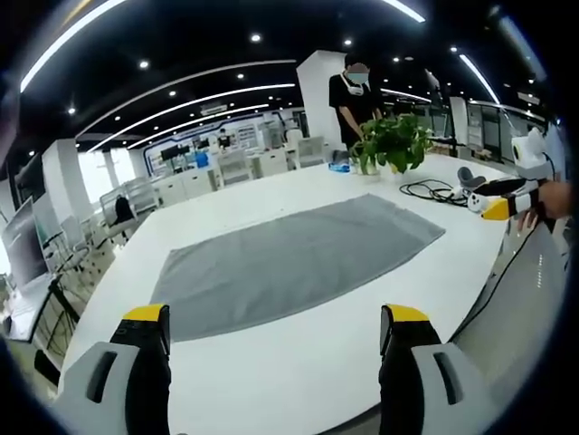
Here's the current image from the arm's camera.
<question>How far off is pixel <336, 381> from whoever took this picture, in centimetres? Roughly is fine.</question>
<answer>16 centimetres</answer>
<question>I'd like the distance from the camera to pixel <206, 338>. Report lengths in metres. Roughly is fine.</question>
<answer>0.24 metres</answer>
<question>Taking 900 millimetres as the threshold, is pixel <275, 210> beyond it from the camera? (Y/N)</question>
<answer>N</answer>
